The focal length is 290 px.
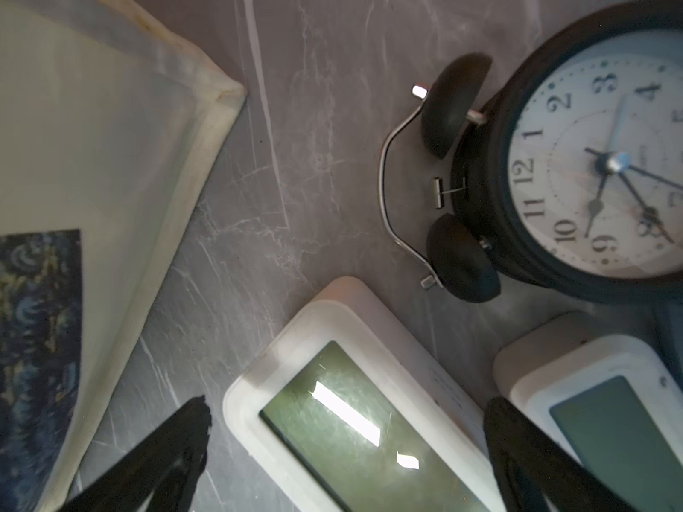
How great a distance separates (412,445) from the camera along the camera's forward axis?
0.340 ft

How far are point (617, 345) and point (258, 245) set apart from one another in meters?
0.159

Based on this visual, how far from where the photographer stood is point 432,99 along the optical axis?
10.4cm

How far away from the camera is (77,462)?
0.200 meters

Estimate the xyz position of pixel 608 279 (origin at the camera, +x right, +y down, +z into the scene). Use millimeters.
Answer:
(80, 6, 84)

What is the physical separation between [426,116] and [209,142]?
0.370 ft

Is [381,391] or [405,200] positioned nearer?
[381,391]

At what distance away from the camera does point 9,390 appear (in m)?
0.090

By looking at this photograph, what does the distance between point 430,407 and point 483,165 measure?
7.8 cm

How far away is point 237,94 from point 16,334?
12.4 centimetres

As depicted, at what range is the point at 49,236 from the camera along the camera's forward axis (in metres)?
0.092

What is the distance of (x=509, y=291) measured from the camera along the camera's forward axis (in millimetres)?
135

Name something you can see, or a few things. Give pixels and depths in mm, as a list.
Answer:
- clocks [344, 400]: 107 mm

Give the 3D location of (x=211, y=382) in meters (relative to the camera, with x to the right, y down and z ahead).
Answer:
(-0.077, 0.070, 0.174)

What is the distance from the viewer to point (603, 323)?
122 mm

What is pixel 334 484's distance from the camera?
0.112 m

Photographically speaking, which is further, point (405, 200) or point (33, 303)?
point (405, 200)

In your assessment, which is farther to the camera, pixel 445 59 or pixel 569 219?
pixel 445 59
